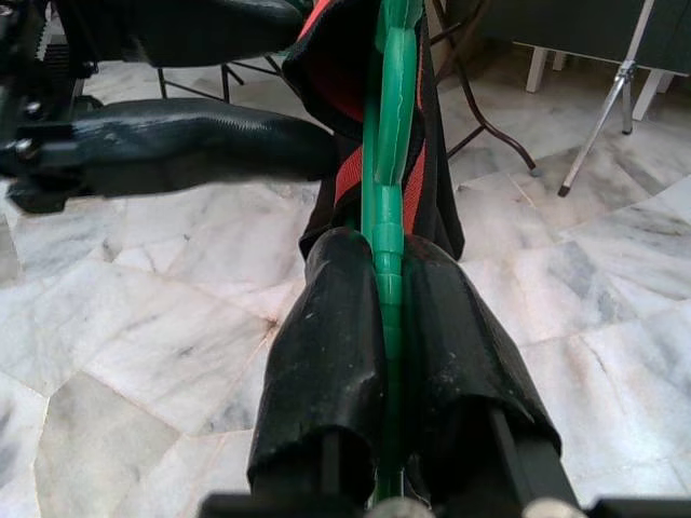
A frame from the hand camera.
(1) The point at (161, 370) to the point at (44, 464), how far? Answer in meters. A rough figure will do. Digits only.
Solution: 0.27
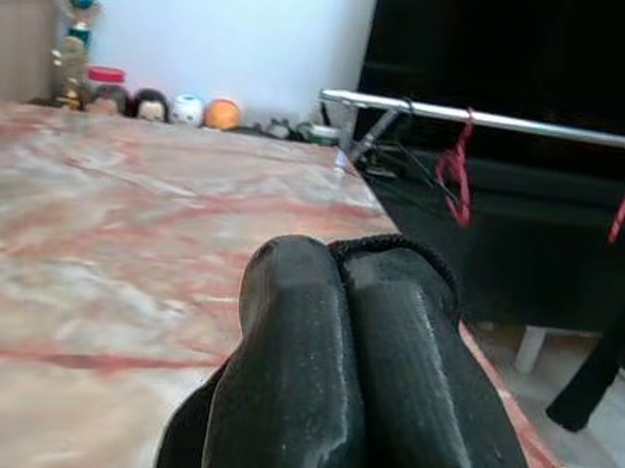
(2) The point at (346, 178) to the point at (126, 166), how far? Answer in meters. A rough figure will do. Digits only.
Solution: 0.33
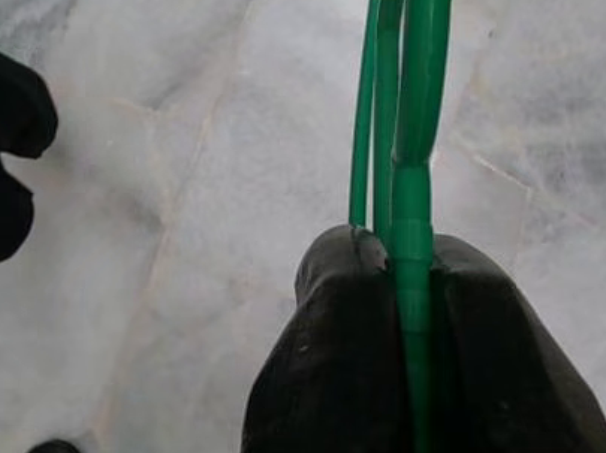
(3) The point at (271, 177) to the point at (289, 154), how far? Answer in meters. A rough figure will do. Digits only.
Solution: 0.03
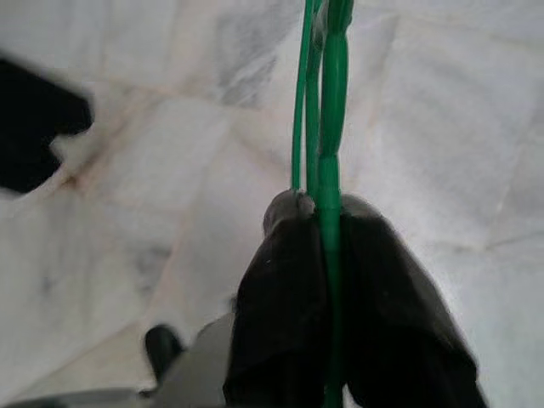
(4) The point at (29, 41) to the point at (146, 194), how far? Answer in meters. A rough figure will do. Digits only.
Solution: 0.54
